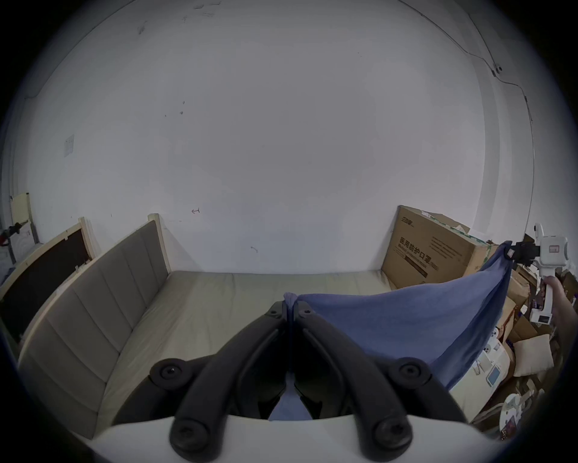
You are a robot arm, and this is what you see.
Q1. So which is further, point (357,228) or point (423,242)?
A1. Point (357,228).

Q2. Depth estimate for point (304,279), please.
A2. 101.0 centimeters.

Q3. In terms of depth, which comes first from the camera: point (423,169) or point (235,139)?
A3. Point (235,139).

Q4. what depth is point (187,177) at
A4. 77.9 centimeters.

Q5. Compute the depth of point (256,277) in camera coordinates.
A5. 99.5 centimeters.

